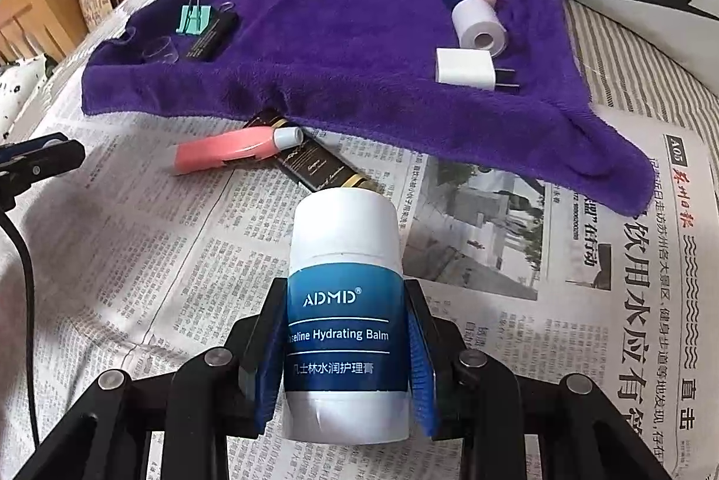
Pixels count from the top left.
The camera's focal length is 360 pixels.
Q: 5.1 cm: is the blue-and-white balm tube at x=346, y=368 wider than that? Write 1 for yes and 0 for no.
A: 0
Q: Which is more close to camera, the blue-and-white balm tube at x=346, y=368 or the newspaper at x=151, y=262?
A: blue-and-white balm tube
